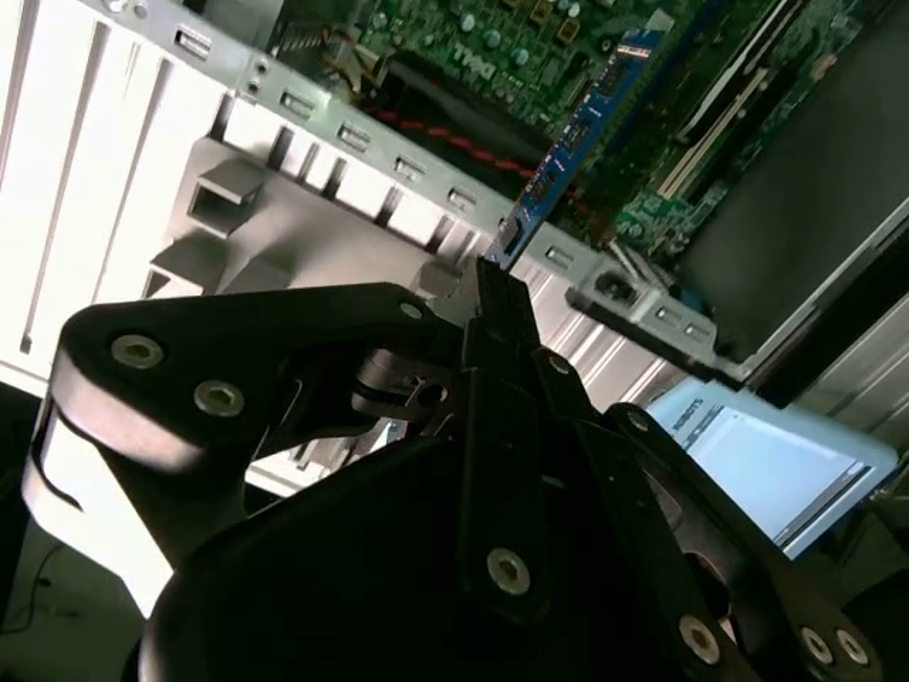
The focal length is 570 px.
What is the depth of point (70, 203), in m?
0.386
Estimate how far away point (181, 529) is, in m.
0.069
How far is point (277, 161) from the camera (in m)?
0.371
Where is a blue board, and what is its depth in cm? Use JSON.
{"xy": [575, 137], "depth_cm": 16.7}
